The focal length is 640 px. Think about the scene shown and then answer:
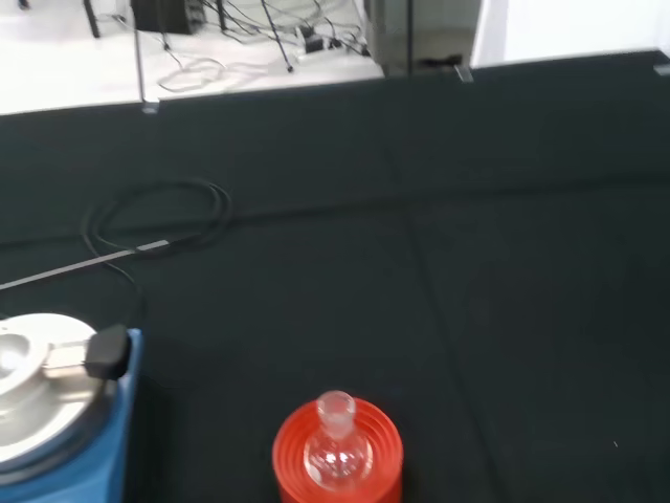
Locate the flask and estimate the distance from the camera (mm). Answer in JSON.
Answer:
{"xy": [335, 445], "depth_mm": 463}

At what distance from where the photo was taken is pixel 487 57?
171.4cm

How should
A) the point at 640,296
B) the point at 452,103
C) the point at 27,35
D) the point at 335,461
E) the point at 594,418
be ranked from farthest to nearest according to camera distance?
the point at 27,35, the point at 452,103, the point at 640,296, the point at 594,418, the point at 335,461

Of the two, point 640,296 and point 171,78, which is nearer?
point 640,296

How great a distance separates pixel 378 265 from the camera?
694mm

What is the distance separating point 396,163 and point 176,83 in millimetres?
2017

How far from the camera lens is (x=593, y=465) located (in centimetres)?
50.7

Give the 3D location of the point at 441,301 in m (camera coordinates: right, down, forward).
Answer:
(0.105, 0.050, 0.650)

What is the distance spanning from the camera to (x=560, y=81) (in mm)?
986

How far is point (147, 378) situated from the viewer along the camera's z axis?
0.595 meters

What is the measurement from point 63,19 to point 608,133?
9.965 feet

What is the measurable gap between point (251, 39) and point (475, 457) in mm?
2699

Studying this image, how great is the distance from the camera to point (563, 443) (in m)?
0.522

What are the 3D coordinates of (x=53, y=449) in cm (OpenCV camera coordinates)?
(-20.3, 14.1, 46.1)

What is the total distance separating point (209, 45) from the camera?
288.8 cm

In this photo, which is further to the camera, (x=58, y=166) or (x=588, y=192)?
(x=58, y=166)

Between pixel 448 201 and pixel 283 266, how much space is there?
0.725ft

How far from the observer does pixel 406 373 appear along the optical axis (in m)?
0.583
